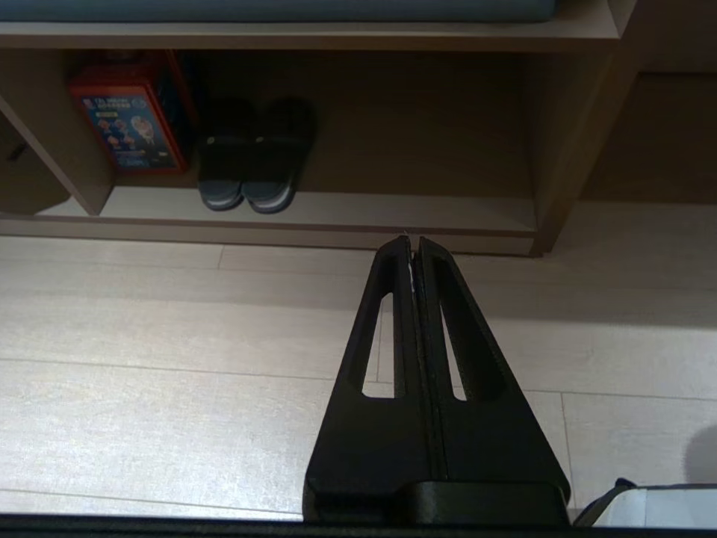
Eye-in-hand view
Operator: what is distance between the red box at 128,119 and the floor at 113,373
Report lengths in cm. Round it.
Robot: 43
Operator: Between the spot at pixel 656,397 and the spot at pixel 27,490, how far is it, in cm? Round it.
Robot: 95
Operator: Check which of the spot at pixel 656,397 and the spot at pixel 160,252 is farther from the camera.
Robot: spot at pixel 160,252
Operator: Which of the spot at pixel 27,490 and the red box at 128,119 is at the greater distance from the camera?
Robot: red box at 128,119
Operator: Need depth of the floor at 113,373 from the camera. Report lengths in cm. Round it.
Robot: 81
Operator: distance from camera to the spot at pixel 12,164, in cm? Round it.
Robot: 97
